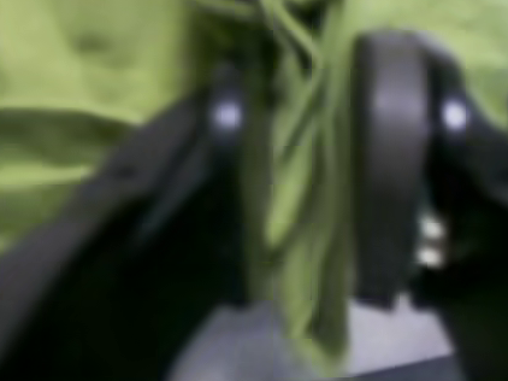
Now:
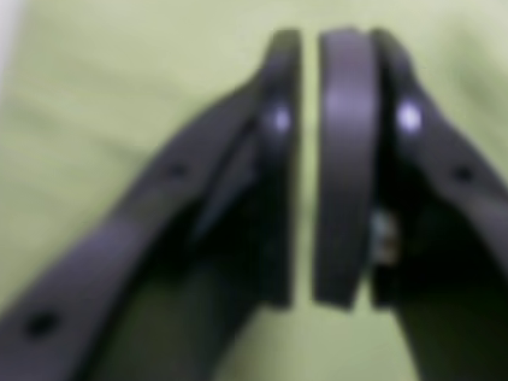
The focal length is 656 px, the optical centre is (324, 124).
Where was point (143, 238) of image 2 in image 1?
on the gripper
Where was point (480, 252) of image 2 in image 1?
on the gripper
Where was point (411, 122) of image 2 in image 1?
on the gripper
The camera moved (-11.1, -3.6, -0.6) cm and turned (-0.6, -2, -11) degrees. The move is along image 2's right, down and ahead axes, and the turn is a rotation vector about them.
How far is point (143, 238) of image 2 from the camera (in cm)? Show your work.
Same point in image 1: it moves with the camera, so can't triangulate
Depth by eye ≈ 7.7 cm
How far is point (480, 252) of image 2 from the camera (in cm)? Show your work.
Same point in image 1: it moves with the camera, so can't triangulate
Depth by eye ≈ 7.7 cm
